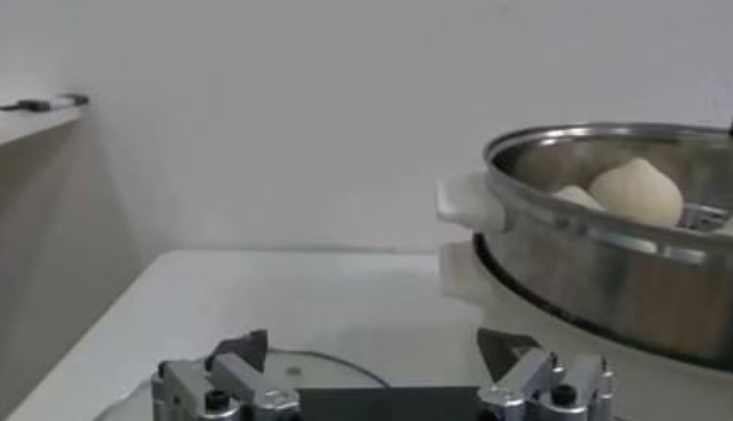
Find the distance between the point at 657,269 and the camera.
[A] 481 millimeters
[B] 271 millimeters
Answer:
[B] 271 millimeters
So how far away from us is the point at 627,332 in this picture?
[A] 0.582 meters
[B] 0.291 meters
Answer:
[B] 0.291 meters
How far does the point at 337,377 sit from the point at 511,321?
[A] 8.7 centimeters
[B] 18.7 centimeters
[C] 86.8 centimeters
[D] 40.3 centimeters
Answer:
[B] 18.7 centimeters
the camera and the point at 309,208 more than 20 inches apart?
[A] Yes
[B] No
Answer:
[A] Yes
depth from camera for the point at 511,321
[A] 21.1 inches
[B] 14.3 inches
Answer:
[B] 14.3 inches
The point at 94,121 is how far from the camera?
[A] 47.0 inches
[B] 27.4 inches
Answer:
[B] 27.4 inches
